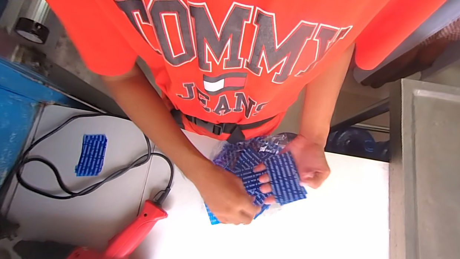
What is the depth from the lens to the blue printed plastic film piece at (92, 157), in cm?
50.7
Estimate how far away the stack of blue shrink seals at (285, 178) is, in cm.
41.9
